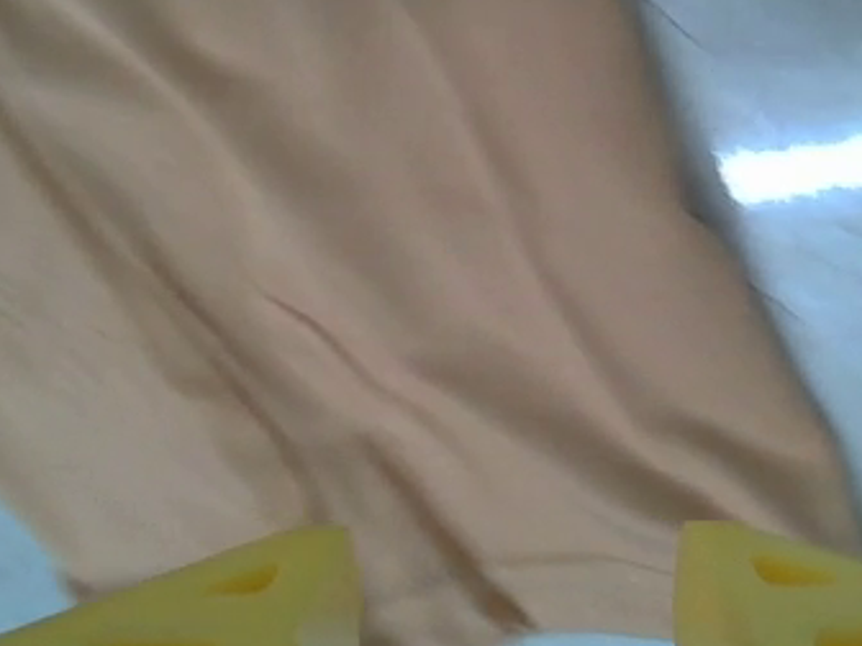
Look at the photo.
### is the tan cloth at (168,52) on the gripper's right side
no

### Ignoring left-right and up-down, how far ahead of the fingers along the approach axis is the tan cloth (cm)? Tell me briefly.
I'd say 9.2 cm.

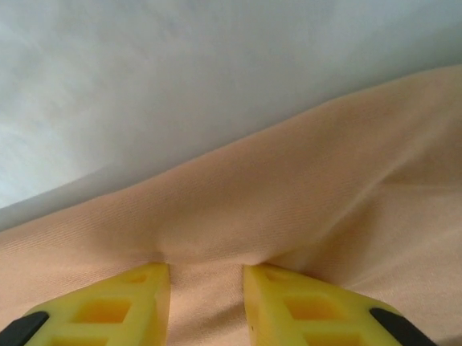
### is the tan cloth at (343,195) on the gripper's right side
yes

